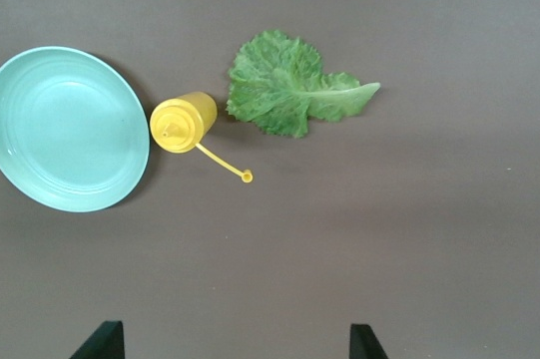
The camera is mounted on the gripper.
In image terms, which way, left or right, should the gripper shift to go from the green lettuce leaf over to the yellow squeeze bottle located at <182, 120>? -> left
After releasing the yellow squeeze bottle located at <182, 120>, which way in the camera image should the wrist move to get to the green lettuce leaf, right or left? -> right
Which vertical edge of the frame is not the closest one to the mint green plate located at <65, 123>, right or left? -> right
